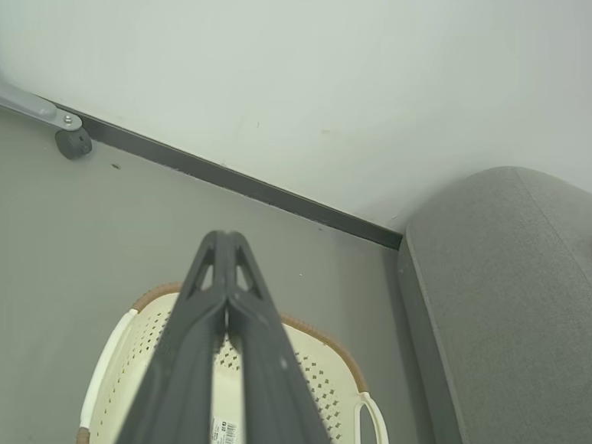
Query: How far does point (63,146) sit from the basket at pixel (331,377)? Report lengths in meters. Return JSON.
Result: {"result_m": 0.592}
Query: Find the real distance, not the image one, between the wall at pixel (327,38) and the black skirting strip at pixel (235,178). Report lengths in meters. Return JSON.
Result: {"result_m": 0.317}
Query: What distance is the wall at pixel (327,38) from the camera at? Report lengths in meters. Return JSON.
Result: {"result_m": 0.597}
